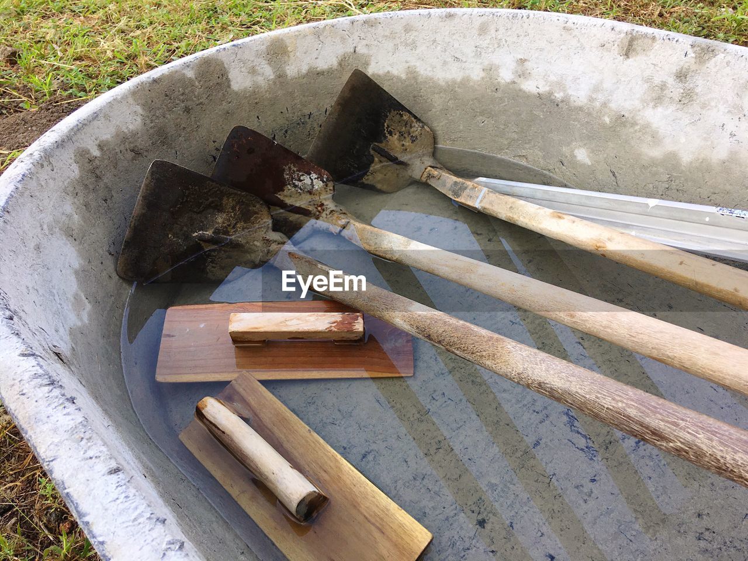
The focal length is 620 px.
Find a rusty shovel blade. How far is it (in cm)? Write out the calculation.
Position in the image: (193, 229)
Endpoints: (127, 230), (283, 236)
Apparent span = √((283 − 127)² + (236 − 230)²) = 156 px
True span ≈ 17.6 cm
Depth = focal length × true span / apparent span = 620 × 17.6 / 156 = 69.9 cm
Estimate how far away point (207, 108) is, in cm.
70.4
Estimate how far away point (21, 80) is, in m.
0.96
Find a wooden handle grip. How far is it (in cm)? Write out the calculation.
Position in the image: (294, 325)
Endpoints: (229, 327), (362, 325)
Apparent span = √((362 − 229)² + (327 − 325)²) = 133 px
True span ≈ 13.6 cm
Depth = focal length × true span / apparent span = 620 × 13.6 / 133 = 63.4 cm
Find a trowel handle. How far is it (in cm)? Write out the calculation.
Position in the image: (260, 460)
Endpoints: (199, 402), (318, 511)
Apparent span = √((318 − 199)² + (511 − 402)²) = 161 px
True span ≈ 14.1 cm
Depth = focal length × true span / apparent span = 620 × 14.1 / 161 = 54.3 cm
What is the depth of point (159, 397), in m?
0.62
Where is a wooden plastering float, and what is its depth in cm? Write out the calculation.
Position in the image: (274, 358)
Endpoints: (162, 342), (411, 352)
Apparent span = √((411 − 162)² + (352 − 342)²) = 249 px
True span ≈ 26.2 cm
Depth = focal length × true span / apparent span = 620 × 26.2 / 249 = 65.2 cm
